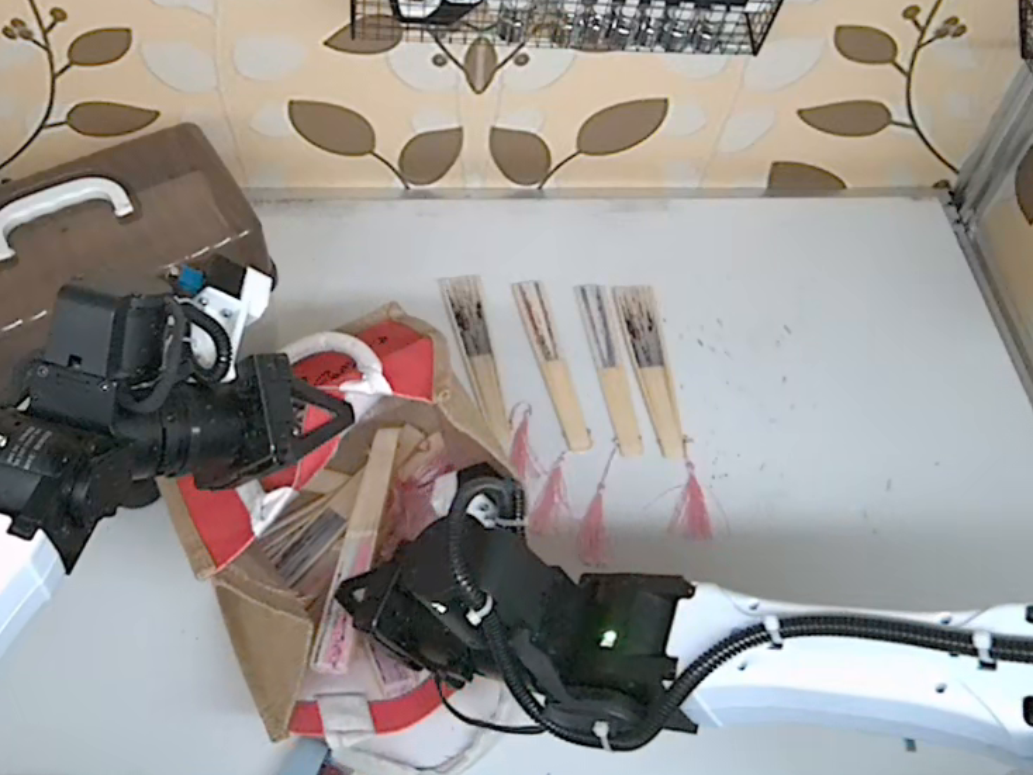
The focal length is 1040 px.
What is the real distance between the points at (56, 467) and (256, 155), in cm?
75.2
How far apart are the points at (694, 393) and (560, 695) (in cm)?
53.2
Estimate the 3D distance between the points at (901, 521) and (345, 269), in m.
0.64
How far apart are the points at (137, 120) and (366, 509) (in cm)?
58.8
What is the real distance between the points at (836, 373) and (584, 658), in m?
0.60
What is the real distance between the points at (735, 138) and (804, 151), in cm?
9.0
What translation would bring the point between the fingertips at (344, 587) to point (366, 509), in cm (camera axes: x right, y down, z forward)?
1.5, -4.9, 4.5
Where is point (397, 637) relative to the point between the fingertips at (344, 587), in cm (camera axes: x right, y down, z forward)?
4.2, 0.7, -9.6
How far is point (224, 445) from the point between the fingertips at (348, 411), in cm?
11.7
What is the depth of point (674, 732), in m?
0.55
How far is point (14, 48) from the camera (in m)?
1.11
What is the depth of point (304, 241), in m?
1.23
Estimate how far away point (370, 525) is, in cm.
80.2
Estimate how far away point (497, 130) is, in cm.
119.5
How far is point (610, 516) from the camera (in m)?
0.97
